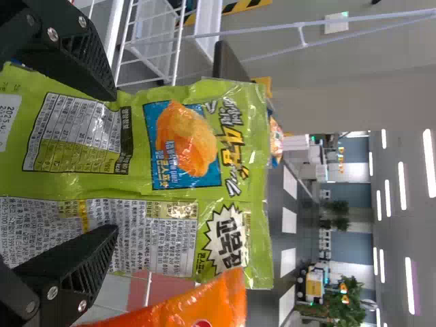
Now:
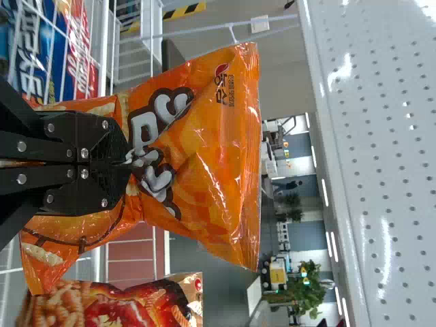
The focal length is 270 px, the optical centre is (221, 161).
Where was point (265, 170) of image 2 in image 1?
[314, 175]
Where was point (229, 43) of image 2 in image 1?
[295, 46]
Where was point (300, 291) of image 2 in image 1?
[336, 309]
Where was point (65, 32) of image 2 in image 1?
hidden
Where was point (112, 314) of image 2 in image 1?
out of view
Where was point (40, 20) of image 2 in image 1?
out of view
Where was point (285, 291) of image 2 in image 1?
[320, 306]
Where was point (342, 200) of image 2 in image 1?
out of view
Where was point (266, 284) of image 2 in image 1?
[300, 294]
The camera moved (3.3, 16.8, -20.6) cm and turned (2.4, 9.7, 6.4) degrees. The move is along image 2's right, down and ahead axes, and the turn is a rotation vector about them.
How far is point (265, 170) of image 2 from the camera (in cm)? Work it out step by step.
Match in image 1: (314, 175)
Lens distortion: small
Without the rotation = (314, 175) rotated by (-2.4, -9.7, -6.4) degrees = (267, 178)
Disparity in y = 178 − 170 = 8 px, too small to triangulate
Depth ≈ 803.6 cm
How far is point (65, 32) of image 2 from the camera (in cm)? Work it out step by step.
Match in image 1: hidden, so can't triangulate
Depth ≈ 42.9 cm
